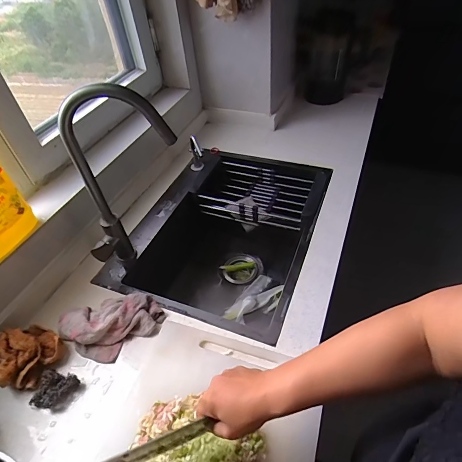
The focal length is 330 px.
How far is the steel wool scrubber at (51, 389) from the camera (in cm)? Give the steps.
Opposite edges: (55, 370), (37, 408)
True size ≈ 7.4 cm
Apparent size = sqrt((55 - 37)^2 + (408 - 370)^2) = 42 px
Depth = focal length * true size / apparent size = 330 * 7.4 / 42 = 58.1 cm
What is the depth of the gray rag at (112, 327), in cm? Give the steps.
Opposite edges: (61, 338), (162, 308)
True size ≈ 20.7 cm
Apparent size = sqrt((162 - 61)^2 + (338 - 308)^2) = 105 px
Depth = focal length * true size / apparent size = 330 * 20.7 / 105 = 65.1 cm
